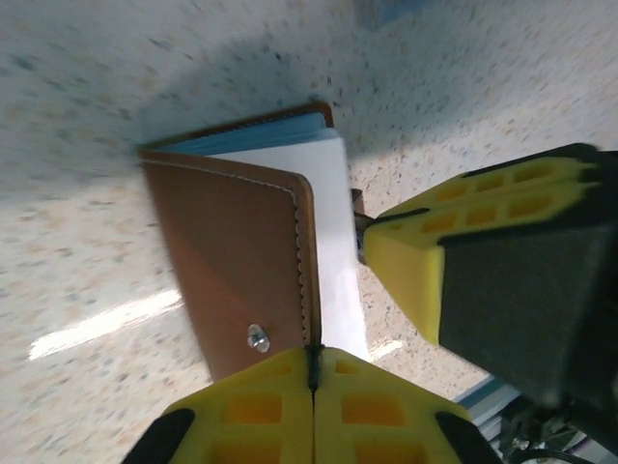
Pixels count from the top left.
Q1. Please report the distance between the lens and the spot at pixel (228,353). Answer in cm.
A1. roughly 14.0 centimeters

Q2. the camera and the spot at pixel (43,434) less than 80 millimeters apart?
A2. no

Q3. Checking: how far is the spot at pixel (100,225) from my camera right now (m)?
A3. roughly 0.134 meters

